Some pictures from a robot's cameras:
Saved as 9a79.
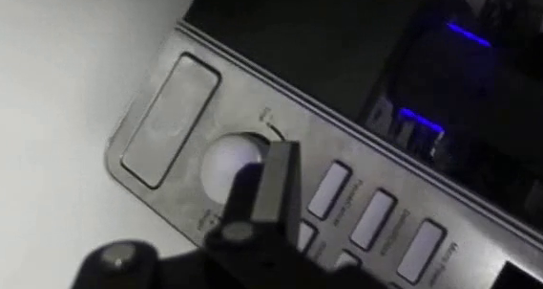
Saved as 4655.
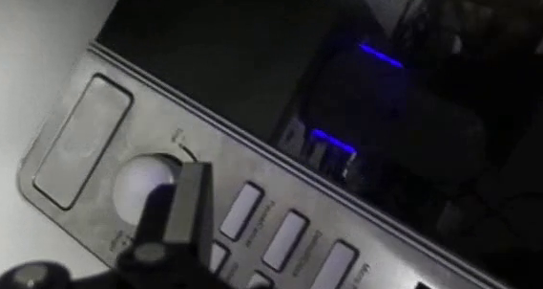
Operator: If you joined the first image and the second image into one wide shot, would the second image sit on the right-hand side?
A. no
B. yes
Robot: B
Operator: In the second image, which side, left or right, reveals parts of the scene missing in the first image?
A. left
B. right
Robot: B
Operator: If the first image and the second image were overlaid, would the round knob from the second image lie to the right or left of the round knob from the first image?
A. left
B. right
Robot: A
